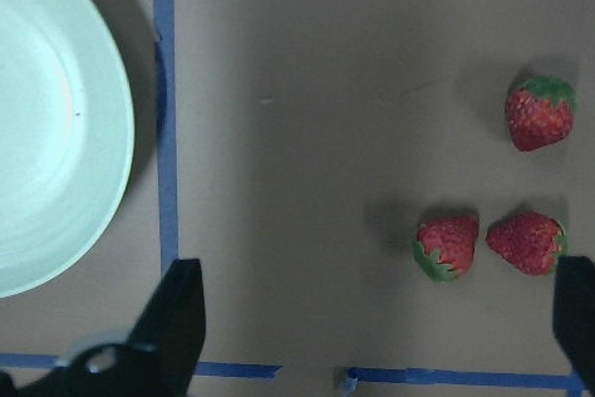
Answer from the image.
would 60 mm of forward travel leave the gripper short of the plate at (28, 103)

Yes.

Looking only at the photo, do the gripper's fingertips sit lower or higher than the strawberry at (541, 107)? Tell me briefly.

In the photo, the gripper's fingertips appear lower than the strawberry at (541, 107).

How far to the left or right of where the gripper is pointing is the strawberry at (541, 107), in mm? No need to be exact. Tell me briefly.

Should be 79 mm right.

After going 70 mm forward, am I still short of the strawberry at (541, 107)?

Yes.

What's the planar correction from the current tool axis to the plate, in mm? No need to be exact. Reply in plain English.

164 mm left and 26 mm up in the end effector's frame.

